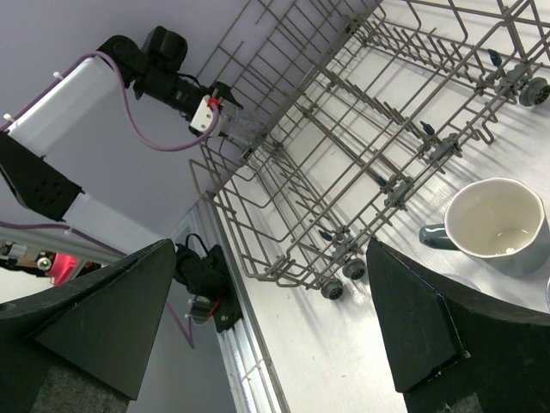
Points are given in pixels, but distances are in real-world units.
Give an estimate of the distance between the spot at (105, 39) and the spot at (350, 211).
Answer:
55.1 cm.
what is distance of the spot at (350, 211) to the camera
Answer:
57.1 cm.
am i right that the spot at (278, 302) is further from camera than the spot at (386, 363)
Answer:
Yes.
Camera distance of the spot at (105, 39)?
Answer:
62.5 cm.
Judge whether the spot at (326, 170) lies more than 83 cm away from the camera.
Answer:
No.
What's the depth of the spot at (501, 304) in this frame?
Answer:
8.0 cm.
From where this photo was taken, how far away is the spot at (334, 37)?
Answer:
77.8 cm.
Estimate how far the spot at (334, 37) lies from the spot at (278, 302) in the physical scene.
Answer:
60.2 cm.
